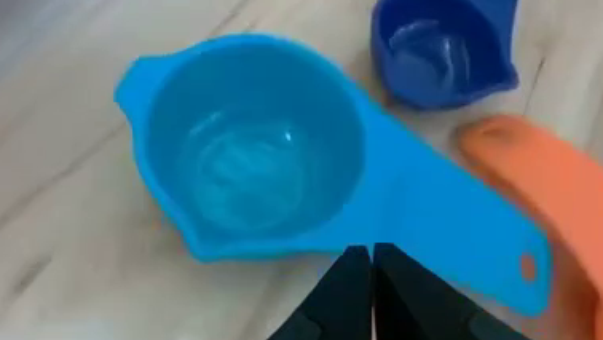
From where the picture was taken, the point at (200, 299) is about 0.15 meters away.
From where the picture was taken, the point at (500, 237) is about 0.16 meters away.
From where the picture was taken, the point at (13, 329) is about 0.14 meters away.
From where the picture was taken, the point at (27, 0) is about 0.18 meters away.
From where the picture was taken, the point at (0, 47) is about 0.17 meters away.
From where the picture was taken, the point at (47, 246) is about 0.15 meters away.
